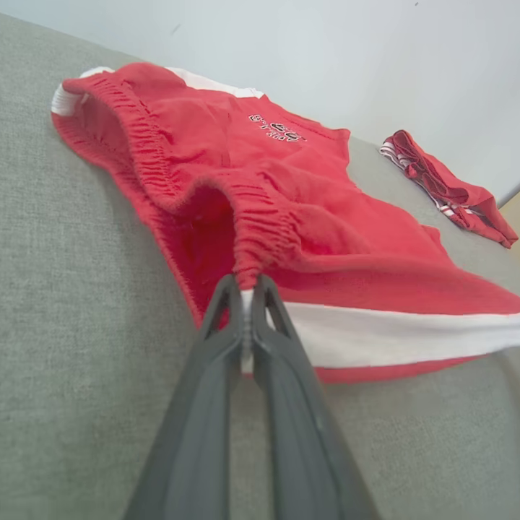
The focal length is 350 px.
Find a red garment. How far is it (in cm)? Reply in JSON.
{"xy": [448, 191], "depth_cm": 44.8}
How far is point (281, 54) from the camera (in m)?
0.60
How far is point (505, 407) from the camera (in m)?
0.26
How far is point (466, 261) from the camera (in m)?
0.38
